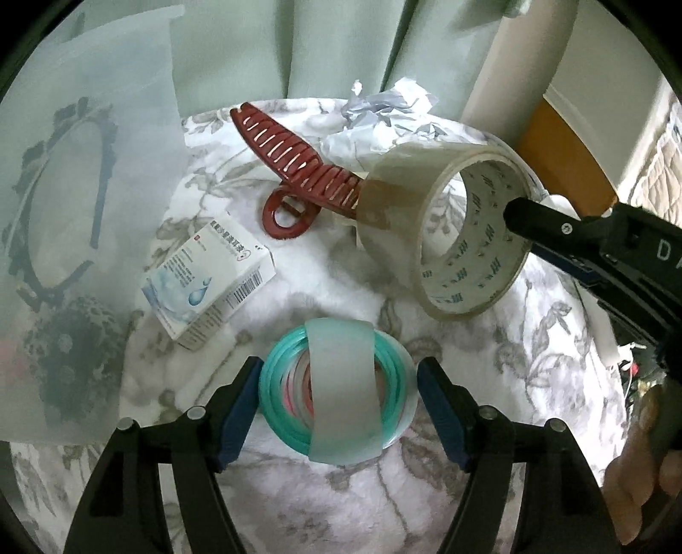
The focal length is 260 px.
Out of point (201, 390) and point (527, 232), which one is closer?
point (527, 232)

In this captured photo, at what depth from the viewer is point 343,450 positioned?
89 millimetres

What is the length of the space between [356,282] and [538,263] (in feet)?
0.541

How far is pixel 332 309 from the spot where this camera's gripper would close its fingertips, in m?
0.029

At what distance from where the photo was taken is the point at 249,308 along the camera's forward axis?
0.142 m

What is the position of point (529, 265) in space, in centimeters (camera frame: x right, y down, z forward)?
(15.8, -2.2, 17.5)

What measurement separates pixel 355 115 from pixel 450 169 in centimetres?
14.4

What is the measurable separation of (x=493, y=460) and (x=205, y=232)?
163 mm

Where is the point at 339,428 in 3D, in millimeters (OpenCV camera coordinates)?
(0, 53, 92)

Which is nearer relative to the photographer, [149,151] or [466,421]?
[466,421]

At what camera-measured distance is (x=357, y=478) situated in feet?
0.344

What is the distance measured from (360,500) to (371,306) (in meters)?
0.107

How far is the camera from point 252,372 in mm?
100

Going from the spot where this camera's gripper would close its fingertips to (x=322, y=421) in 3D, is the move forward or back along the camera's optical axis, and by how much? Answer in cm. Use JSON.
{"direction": "back", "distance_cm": 3.7}

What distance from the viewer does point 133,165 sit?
0.394ft

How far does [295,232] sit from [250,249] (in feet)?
0.139

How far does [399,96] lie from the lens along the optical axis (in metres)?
0.159

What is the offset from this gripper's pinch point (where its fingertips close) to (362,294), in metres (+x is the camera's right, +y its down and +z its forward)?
(0.014, -0.033, 0.020)

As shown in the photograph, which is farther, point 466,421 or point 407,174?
point 407,174

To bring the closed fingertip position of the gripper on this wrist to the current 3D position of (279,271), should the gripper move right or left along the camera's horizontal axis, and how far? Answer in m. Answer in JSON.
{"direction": "left", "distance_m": 0.035}

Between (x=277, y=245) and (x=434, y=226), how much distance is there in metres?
0.113

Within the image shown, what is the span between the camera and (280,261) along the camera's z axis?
0.157m

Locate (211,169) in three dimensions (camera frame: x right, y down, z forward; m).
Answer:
(-0.113, -0.109, 0.196)

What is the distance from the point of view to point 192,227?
0.166 meters

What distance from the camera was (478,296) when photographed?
0.408ft

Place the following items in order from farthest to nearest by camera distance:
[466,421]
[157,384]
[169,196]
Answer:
[169,196] > [157,384] > [466,421]

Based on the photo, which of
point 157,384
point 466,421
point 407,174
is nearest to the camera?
point 466,421
